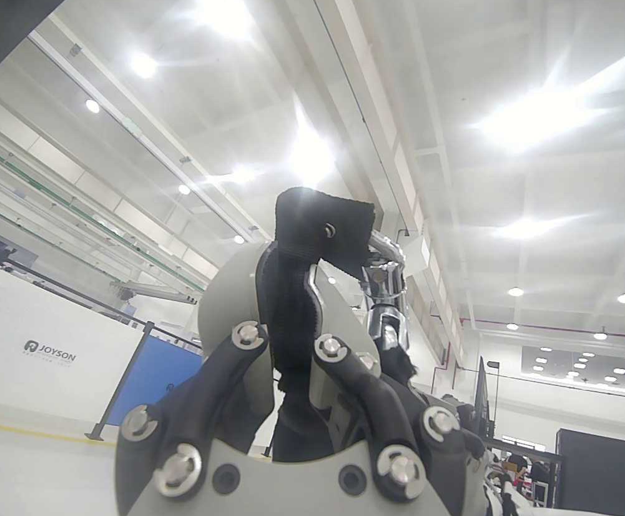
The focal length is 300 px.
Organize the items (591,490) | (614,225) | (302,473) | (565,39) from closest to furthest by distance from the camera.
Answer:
(302,473) → (591,490) → (565,39) → (614,225)

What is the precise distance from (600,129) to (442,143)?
72.64 inches

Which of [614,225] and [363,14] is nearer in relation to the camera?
[363,14]

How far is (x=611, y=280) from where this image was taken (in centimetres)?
555.6

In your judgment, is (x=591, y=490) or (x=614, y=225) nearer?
(x=591, y=490)

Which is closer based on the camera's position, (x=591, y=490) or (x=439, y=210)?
(x=591, y=490)

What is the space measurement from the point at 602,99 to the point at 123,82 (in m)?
5.934

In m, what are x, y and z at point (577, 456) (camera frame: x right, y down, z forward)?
(2.452, 1.819, 2.606)

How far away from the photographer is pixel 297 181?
5122mm

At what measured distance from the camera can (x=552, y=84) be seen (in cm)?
346.4

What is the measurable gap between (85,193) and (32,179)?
78.3cm

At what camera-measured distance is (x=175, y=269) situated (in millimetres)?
6473

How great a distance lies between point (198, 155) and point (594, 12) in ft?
16.605

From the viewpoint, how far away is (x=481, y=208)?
525.2cm

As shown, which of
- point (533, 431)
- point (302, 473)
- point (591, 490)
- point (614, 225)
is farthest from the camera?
point (533, 431)

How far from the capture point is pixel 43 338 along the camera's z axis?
225.6cm

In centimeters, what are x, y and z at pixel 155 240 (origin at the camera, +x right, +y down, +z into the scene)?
(-334.5, -38.6, 614.0)

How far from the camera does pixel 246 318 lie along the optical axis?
11.3 cm

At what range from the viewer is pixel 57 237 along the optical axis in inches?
198.72

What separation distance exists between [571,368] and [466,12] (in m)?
7.807

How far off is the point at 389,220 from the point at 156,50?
474.6 centimetres

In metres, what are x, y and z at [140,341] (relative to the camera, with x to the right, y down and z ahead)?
(-1.785, 0.861, 2.920)

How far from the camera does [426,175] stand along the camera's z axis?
508.5cm
